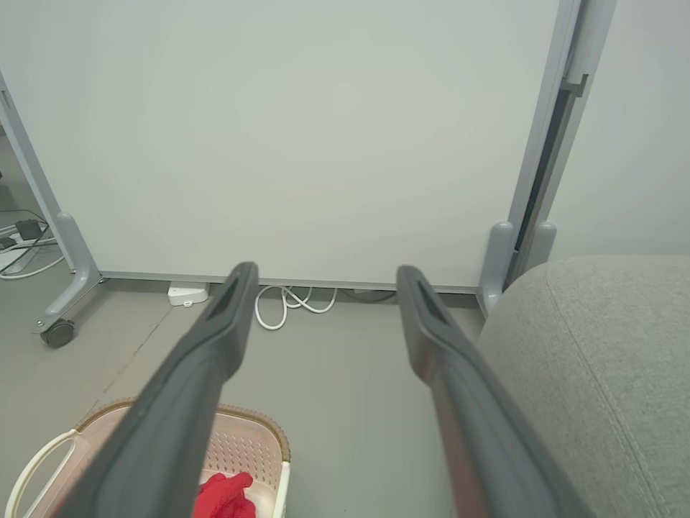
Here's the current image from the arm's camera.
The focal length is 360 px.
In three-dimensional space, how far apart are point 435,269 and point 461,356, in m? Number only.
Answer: 0.708
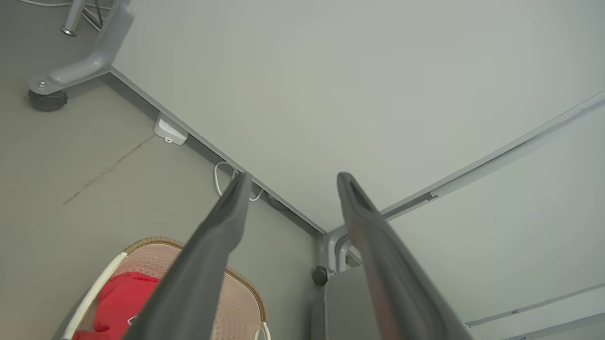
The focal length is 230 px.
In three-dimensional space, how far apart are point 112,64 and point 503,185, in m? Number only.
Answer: 1.253
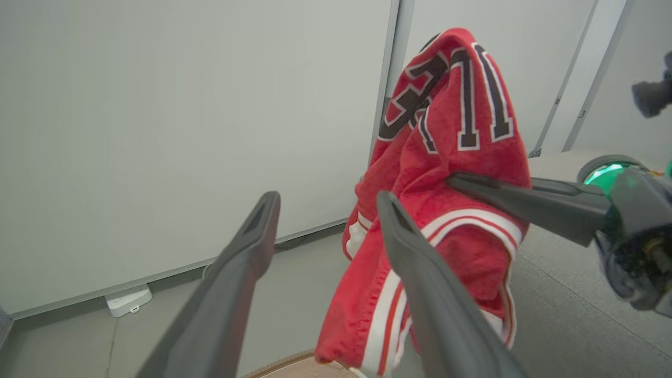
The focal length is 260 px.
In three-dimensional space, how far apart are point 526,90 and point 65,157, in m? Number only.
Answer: 1.540
